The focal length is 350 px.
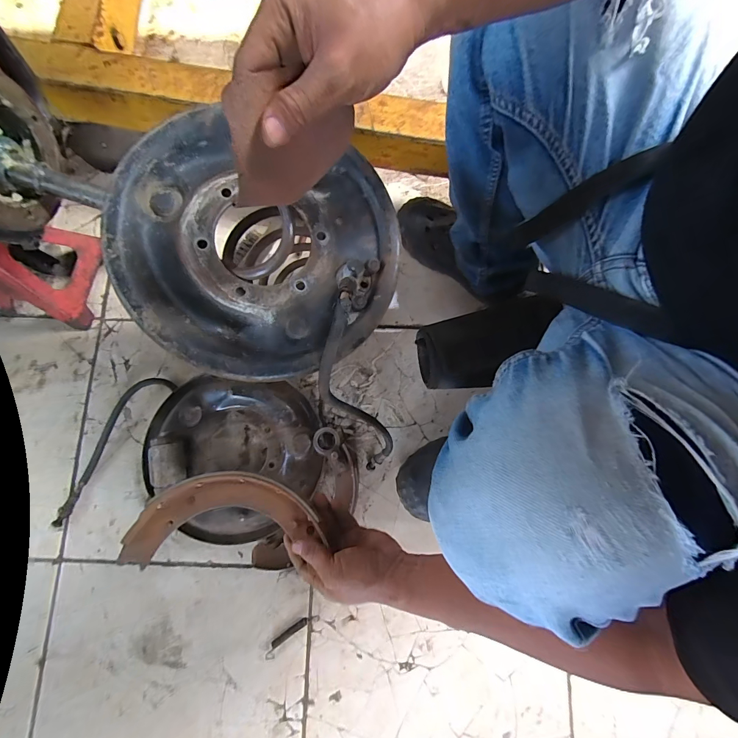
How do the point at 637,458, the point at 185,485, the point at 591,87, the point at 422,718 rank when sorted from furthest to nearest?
the point at 422,718, the point at 185,485, the point at 591,87, the point at 637,458

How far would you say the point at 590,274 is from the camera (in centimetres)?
35.4

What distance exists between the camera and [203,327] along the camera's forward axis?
33.8 cm

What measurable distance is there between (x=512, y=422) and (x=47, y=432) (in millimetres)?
729

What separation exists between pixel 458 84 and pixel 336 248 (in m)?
0.210

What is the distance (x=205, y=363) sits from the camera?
1.032 feet

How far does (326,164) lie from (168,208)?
0.572 ft

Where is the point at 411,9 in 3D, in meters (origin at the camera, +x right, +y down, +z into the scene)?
(0.024, -0.208, 0.201)

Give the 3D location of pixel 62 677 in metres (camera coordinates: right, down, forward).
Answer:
(-0.455, 0.459, 0.516)

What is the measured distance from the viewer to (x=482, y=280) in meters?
0.533

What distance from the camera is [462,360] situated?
1.401ft

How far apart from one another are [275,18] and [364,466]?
1.747ft

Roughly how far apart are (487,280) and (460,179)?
5.86 inches

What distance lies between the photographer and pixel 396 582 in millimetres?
333

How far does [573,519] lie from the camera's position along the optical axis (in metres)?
0.151

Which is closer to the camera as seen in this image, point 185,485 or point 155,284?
point 155,284

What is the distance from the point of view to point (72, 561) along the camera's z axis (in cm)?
54.5

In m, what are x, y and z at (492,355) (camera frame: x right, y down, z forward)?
(0.150, -0.017, 0.423)

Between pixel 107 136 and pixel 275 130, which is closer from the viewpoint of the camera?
pixel 275 130

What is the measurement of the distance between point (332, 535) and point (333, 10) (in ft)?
1.406

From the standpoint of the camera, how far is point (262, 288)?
338 millimetres

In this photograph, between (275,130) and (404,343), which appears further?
(404,343)

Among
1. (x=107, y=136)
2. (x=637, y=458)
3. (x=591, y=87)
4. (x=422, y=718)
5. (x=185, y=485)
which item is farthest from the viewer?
(x=107, y=136)
